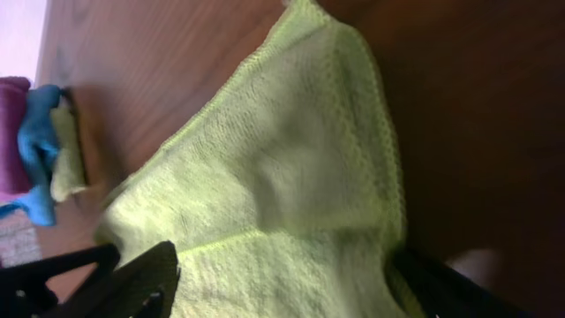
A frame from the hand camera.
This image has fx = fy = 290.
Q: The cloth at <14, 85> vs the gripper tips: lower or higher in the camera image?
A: Higher
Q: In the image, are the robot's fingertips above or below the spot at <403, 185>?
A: Below
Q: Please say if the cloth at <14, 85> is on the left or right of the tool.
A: Left
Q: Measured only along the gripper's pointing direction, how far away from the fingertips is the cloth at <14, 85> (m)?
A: 0.270 m
